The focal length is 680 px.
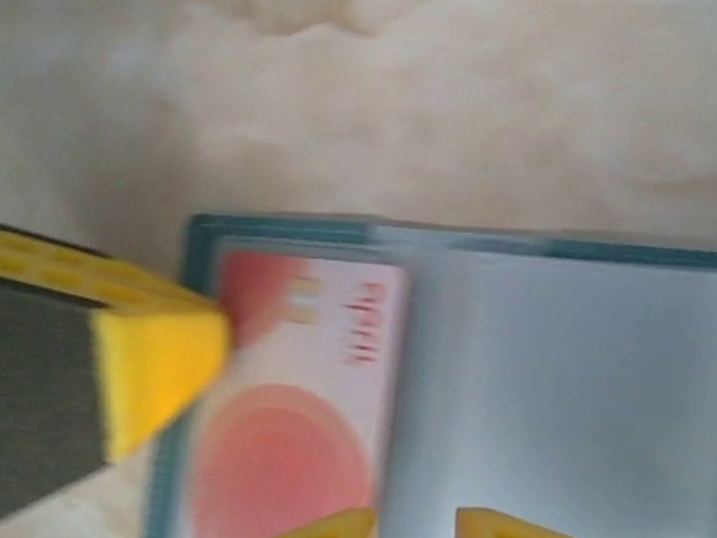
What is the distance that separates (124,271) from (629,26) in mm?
132

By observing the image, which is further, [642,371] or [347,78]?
[347,78]

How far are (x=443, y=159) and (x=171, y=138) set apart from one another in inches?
3.34

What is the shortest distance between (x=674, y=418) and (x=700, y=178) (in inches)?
1.95

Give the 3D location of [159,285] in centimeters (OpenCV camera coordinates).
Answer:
(-4.9, 0.4, 17.3)

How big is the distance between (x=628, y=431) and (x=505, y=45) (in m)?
0.091

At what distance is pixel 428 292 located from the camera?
0.154 meters

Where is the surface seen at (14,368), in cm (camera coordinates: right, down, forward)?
(-6.6, 1.9, 13.6)

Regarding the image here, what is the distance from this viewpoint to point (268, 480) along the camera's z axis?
168 millimetres

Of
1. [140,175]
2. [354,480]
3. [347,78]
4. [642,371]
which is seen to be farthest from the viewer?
[140,175]

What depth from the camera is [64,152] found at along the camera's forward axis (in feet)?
0.725

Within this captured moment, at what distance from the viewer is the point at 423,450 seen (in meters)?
0.148

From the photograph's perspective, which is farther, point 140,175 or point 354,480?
point 140,175

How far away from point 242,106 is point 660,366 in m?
0.128

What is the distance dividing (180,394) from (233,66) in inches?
3.61

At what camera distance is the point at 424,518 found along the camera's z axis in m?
0.146

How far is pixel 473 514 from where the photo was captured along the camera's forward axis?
8.5 centimetres

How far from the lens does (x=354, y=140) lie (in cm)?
17.4

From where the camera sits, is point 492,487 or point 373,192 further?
point 373,192

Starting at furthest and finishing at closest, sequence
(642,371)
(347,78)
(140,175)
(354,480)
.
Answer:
(140,175) > (347,78) > (354,480) > (642,371)

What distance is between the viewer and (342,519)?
0.084 metres

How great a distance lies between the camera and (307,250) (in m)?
0.173

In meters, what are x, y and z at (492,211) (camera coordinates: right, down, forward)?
(0.031, -0.013, 0.155)
